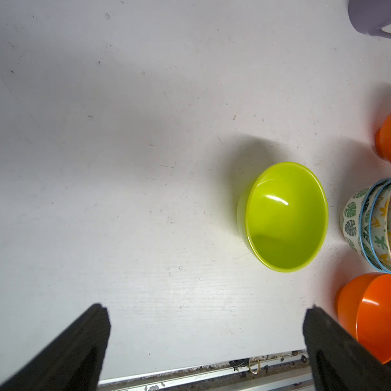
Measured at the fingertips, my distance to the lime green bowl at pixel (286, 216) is 21.1 centimetres.
